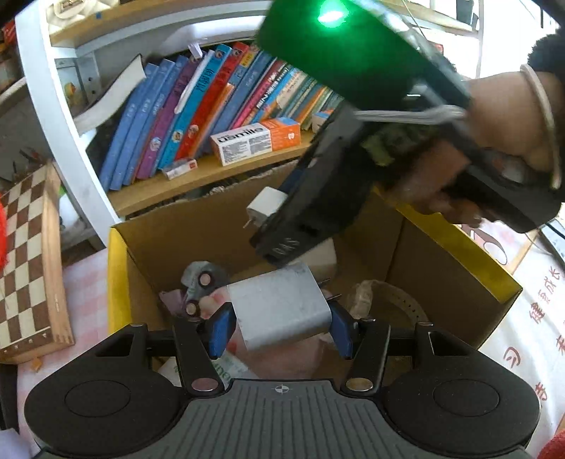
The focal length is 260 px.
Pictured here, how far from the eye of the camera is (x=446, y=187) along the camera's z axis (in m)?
0.12

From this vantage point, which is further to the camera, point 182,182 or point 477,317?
point 182,182

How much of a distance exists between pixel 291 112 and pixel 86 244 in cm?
45.7

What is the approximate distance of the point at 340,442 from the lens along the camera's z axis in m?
0.04

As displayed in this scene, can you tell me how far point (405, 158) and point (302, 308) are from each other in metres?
0.09

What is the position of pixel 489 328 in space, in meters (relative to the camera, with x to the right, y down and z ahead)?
(0.150, 0.062, 0.140)

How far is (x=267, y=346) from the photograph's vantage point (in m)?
0.12

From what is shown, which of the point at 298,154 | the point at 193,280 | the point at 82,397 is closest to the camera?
the point at 82,397

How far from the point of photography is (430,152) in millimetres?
91

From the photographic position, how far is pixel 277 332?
4.91 inches

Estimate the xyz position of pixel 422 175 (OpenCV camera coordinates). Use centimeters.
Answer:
(6.1, -3.0, 10.2)

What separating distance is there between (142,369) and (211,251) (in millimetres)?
200

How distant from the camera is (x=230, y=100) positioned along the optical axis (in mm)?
390

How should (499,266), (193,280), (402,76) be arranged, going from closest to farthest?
(402,76) < (499,266) < (193,280)

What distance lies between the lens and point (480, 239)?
302 mm

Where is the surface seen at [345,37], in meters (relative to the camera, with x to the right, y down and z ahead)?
(0.019, -0.064, 0.062)

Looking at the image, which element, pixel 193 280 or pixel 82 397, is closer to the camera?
pixel 82 397

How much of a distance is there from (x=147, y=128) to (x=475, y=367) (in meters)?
0.46

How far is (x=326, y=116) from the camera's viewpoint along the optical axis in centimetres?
43.8

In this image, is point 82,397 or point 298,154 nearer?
point 82,397

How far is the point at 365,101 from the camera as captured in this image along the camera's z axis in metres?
0.08

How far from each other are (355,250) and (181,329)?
245mm

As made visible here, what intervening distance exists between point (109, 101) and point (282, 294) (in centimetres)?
34.8
